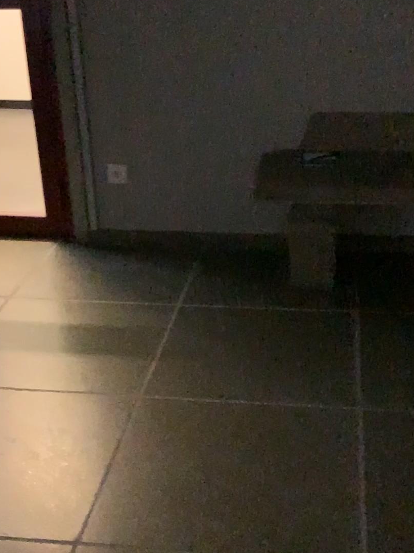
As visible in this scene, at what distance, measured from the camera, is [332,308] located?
307cm

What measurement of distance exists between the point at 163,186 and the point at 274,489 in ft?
6.10

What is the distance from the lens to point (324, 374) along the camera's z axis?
2643 millimetres

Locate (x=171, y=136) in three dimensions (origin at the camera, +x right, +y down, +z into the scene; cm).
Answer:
(-15, -61, 357)

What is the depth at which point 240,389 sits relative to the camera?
2580mm

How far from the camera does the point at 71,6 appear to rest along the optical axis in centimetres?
341

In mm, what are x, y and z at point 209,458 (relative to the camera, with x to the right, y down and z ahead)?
(8, 511, 2258)

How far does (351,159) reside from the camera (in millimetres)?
3204

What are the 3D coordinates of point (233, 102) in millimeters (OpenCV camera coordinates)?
(109, -733, 3467)

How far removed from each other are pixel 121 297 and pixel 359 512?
151 cm

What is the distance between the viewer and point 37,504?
209cm

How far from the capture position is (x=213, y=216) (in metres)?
3.68

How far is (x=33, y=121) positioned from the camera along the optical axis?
12.1 ft

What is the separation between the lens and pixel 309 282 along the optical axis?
128 inches
